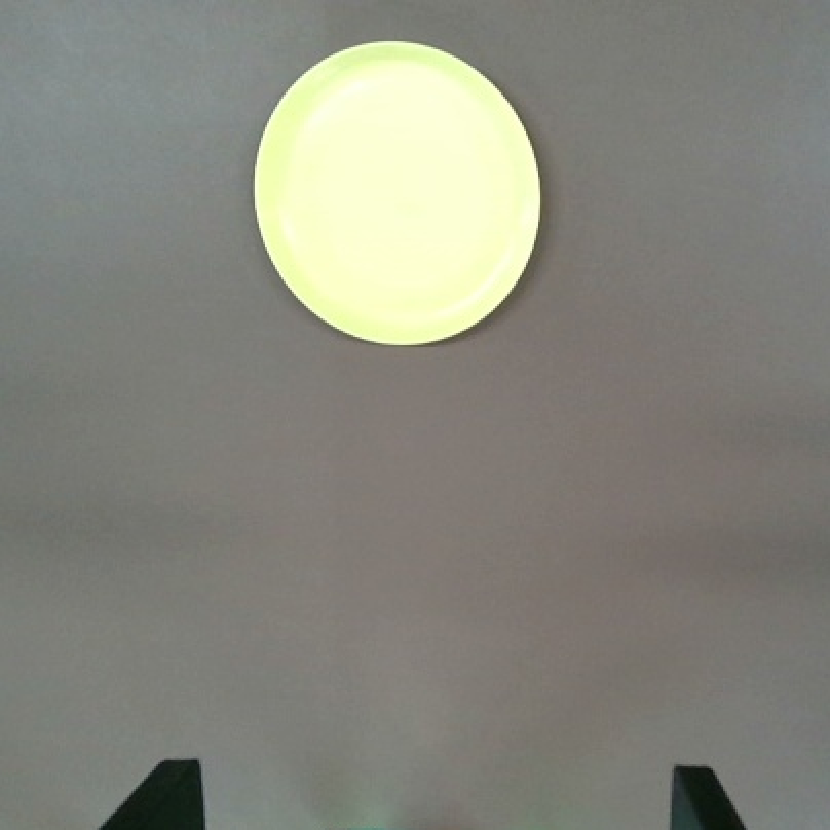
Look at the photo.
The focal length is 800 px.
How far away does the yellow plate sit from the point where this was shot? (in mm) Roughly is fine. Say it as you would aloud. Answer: Five hundred twenty millimetres
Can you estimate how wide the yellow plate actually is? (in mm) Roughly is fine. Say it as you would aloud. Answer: One hundred eighty-five millimetres
